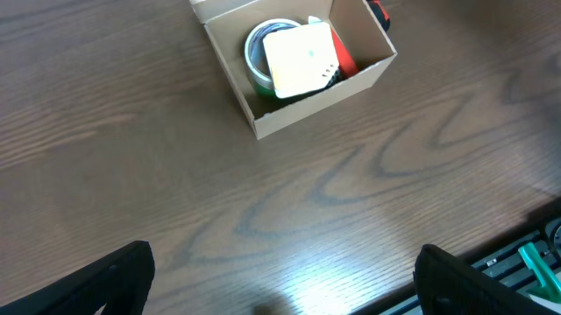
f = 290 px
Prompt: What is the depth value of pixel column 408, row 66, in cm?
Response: 43.9 cm

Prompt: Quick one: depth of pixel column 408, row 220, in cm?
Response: 40.1 cm

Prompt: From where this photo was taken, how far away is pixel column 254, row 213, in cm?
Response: 39.9 cm

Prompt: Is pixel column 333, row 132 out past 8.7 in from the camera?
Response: yep

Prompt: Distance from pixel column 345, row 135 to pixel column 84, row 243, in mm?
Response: 397 mm

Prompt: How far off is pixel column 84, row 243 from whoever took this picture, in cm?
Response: 38.8 cm

